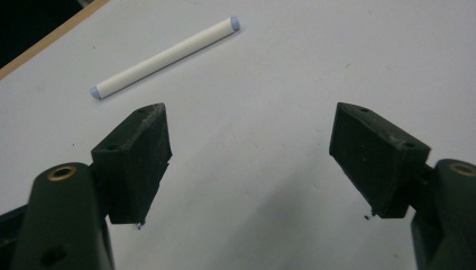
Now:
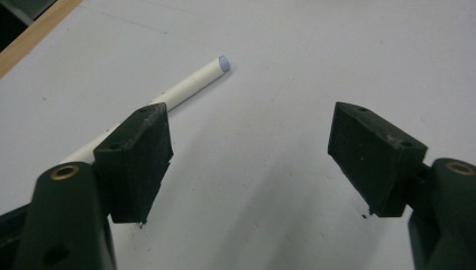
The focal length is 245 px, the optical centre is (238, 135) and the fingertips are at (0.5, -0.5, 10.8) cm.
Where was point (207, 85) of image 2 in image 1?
[218, 39]
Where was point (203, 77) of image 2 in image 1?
[216, 31]
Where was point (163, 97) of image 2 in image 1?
[180, 44]
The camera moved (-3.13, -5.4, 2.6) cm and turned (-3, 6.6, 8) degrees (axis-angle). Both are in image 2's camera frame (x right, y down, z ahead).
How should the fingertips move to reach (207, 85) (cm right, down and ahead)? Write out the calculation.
Match in image 1: (218, 39)
Lens distortion: small
Without the rotation = (218, 39) rotated by (3, -6.6, -8) degrees = (174, 28)
Shift in y = 28 - 85 = -57 px
Pixels from centre = 28 - 135 = -107 px
Depth = (focal length * move down - pixels from centre * move ahead) / shift = (245 * (-5.4) - (-107) * 2.6) / (-57) = (-1323 - (-278.2)) / (-57) = -1044.8 / (-57) = 18.3 cm
Right of the camera = (x - centre x) * depth / focal length = (207 - 238) * 18.3 / 245 = -2.3 cm
Down from the camera = (y - centre y) * depth / focal length = (85 - 135) * 18.3 / 245 = -3.7 cm
Offset = (right, down, depth) - fingertips = (-2.3, -3.7, 18.3) - (0.5, -0.5, 10.8) = (-2.8, -3.2, 7.5) cm
Between the fingers? no
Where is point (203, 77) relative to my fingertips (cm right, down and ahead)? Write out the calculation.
Match in image 1: (216, 31)
Lens distortion: small
Without the rotation = (216, 31) rotated by (3, -6.6, -8) degrees = (170, 19)
Shift in y = 19 - 77 = -58 px
Pixels from centre = 19 - 135 = -116 px
Depth = (focal length * move down - pixels from centre * move ahead) / shift = (245 * (-5.4) - (-116) * 2.6) / (-58) = (-1323 - (-301.6)) / (-58) = -1021.4 / (-58) = 17.6 cm
Right of the camera = (x - centre x) * depth / focal length = (203 - 238) * 17.6 / 245 = -2.5 cm
Down from the camera = (y - centre y) * depth / focal length = (77 - 135) * 17.6 / 245 = -4.2 cm
Offset = (right, down, depth) - fingertips = (-2.5, -4.2, 17.6) - (0.5, -0.5, 10.8) = (-3.0, -3.7, 6.8) cm
Between the fingers? no
